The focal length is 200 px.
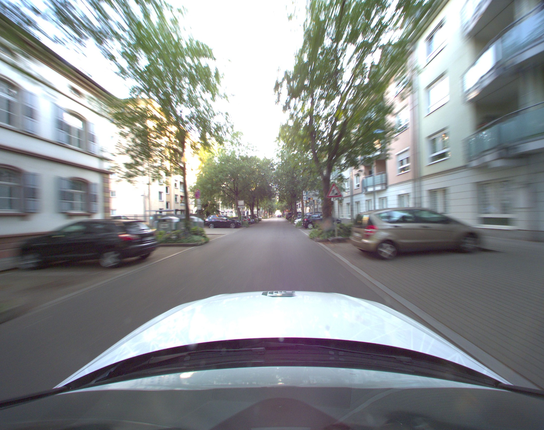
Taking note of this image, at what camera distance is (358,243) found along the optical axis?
6.82 metres

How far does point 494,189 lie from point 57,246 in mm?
16275

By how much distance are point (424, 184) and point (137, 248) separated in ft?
48.8

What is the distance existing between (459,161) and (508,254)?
245 inches

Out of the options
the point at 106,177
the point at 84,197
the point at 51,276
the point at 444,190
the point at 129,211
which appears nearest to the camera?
the point at 51,276

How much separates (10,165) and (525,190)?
65.4 feet

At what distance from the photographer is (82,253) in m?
6.72

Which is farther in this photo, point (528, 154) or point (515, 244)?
point (528, 154)

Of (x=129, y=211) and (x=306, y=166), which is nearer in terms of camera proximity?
(x=306, y=166)

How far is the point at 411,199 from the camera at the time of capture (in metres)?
13.4

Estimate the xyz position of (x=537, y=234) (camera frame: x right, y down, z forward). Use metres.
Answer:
(8.83, 0.68, 6.88)

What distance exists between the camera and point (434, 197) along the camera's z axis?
1182cm

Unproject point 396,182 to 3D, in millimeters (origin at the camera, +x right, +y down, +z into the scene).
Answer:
(8871, -2222, 14927)

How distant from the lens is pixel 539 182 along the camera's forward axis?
6.78 meters

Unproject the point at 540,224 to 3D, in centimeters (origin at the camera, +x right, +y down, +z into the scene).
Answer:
(886, 36, 680)

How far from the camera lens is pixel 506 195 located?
7975 mm

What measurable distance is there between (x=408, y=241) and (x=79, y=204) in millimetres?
16381

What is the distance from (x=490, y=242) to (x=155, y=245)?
12.0m

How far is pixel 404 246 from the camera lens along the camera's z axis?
6.37 meters

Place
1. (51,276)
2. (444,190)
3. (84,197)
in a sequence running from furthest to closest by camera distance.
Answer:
1. (84,197)
2. (444,190)
3. (51,276)

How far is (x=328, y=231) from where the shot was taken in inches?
448

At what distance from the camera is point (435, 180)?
444 inches

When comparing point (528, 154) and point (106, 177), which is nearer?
point (528, 154)
